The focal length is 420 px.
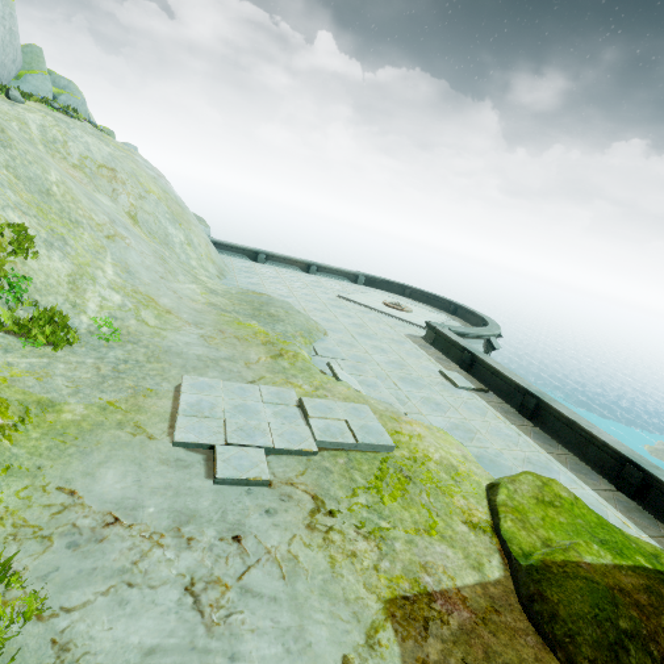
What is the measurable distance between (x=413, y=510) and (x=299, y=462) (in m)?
2.00

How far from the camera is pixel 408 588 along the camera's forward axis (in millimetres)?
5145

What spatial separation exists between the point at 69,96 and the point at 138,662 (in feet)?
98.2

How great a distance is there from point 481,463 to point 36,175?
14.1 metres

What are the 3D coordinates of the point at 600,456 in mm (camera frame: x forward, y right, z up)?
(11245, 7218, -3375)

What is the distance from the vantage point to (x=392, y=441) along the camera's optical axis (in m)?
8.11

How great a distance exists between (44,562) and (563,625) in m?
5.95

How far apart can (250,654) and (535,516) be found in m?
5.23

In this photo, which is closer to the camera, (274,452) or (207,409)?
(274,452)

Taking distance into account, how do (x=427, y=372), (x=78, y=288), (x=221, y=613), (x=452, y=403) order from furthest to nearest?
(x=427, y=372) → (x=452, y=403) → (x=78, y=288) → (x=221, y=613)

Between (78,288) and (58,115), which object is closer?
(78,288)

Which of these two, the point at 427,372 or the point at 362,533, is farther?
the point at 427,372

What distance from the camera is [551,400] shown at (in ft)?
43.5

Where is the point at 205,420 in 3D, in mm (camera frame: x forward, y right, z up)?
(7328, -2200, -1545)

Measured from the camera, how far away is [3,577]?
3.91 metres

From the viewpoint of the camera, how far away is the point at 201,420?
23.9 ft

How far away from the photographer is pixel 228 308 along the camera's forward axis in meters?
14.8

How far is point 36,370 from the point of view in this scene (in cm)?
745

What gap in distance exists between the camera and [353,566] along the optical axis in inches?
207

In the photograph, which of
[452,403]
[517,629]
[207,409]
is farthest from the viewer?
[452,403]

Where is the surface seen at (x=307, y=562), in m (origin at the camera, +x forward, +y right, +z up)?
(5.14, -0.31, -2.84)

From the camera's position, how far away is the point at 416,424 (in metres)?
9.71

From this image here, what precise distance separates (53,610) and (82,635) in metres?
0.36
